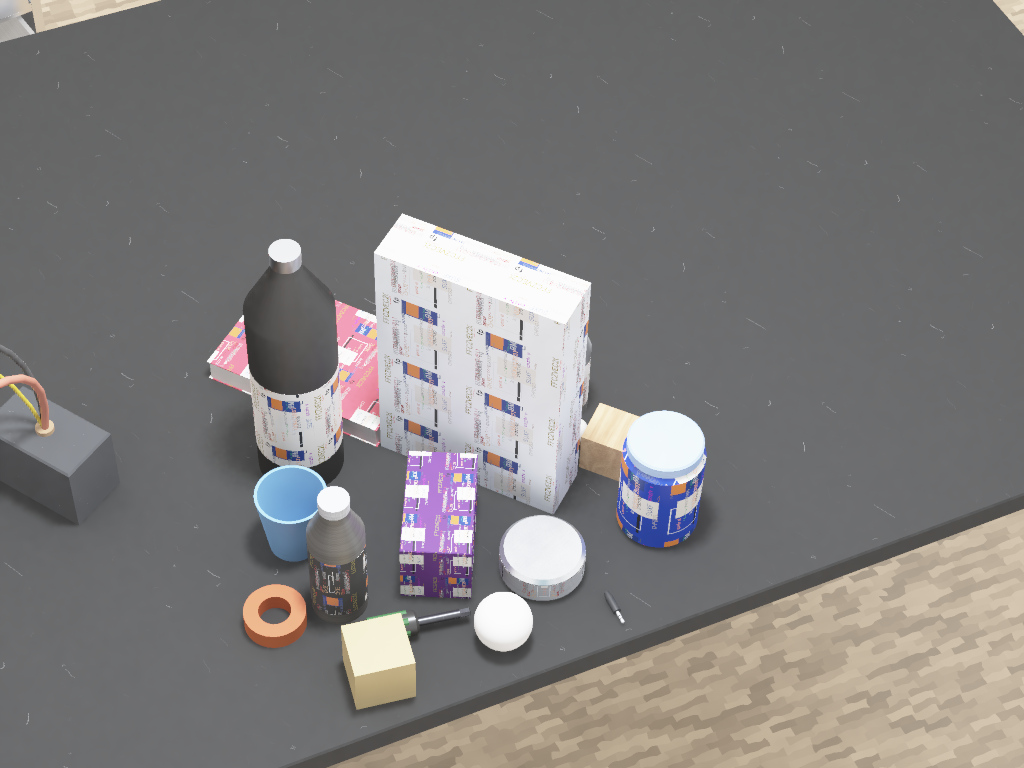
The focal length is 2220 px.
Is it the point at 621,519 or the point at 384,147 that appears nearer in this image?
the point at 621,519

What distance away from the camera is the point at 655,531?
2194mm

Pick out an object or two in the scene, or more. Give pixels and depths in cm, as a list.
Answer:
- box [481,359]: 211.4 cm

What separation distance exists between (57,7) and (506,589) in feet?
7.071

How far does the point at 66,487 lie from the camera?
217.8 centimetres

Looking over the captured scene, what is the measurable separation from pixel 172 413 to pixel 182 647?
0.292m

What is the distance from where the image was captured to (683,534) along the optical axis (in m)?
2.210

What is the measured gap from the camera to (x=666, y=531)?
2.194 metres

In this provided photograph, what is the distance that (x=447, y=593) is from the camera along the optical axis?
2.170 meters

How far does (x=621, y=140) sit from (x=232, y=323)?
0.522 m

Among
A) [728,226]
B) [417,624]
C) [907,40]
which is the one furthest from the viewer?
[907,40]

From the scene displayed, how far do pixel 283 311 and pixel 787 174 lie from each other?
29.60 inches

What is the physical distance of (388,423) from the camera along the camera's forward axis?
2260 mm

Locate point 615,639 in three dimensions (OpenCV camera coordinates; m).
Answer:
(0.100, 0.248, 2.149)

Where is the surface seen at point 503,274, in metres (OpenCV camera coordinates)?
(-0.008, -0.102, 2.058)

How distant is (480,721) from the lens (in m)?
3.045

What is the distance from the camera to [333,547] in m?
2.063
